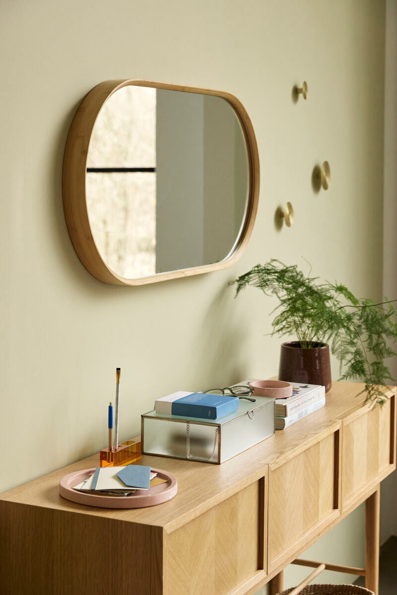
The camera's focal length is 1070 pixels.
Sanity check: how long is the metal framed glass box seen at (208, 433) really? Give it in metres. Reply in plain English.
Best guess, 0.30 m.
How long is the pink round tray, measured along its longest visible side? Give it in metres. Reply in plain English.
0.24 m.
How big is the blue book seen at (197, 405) along its longest side? Give it in metres. Reply in plain English.
Somewhere around 0.19 m.
how wide the dark brown ceramic pot is? Give it in metres. Reply in plain English.
I'd say 0.15 m.
